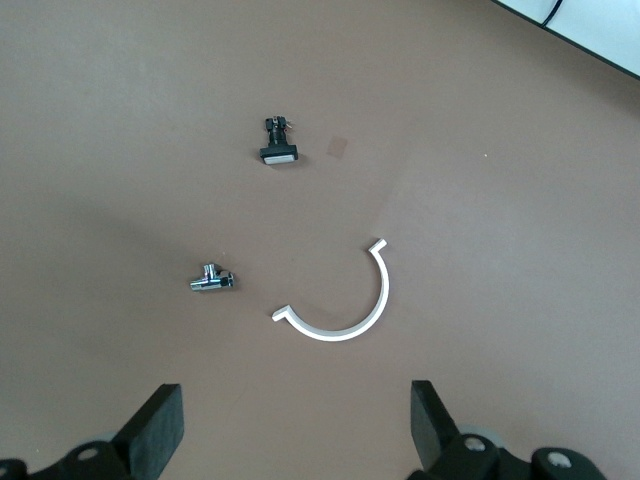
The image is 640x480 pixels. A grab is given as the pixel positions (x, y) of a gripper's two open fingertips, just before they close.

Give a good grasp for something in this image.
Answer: [[212, 257], [215, 294]]

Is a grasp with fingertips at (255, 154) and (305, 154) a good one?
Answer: Yes

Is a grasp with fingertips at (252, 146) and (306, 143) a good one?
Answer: Yes

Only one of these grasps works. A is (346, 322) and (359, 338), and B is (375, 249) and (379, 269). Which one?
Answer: A

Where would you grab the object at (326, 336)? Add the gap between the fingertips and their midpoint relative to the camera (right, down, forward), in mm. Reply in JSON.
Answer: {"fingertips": [[355, 316], [367, 334]], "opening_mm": 32, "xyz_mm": [57, 120, 572]}

